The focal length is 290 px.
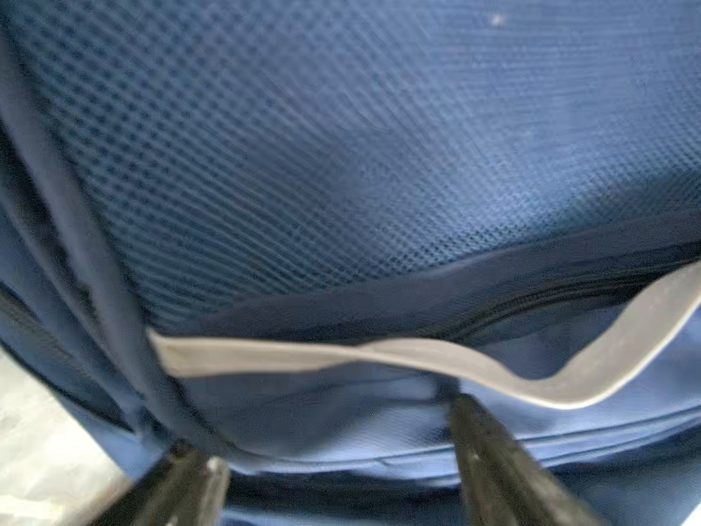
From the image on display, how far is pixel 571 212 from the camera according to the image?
73mm

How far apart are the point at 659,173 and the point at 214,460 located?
139mm

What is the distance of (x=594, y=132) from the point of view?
63 millimetres

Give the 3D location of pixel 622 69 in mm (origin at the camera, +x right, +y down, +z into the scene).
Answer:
(53, -35, 57)

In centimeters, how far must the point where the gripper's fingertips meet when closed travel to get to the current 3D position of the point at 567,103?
9.7

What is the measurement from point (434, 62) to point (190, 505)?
117 millimetres

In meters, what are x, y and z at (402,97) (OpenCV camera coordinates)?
(0.009, -0.028, 0.051)

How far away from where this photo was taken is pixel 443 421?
3.88 inches

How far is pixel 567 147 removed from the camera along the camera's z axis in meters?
0.063

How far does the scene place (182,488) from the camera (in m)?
0.080

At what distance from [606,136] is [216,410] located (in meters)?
0.117

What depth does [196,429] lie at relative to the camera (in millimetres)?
85

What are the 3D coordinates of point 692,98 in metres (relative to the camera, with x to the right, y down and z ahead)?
(0.073, -0.033, 0.063)

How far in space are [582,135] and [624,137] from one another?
0.036 ft

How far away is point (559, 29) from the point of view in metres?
0.051

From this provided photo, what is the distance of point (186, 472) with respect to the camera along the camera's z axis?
3.12 inches

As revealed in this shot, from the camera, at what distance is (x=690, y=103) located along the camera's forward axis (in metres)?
0.063

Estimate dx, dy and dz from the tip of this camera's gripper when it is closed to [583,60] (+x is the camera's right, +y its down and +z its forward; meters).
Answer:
(0.046, -0.083, -0.042)
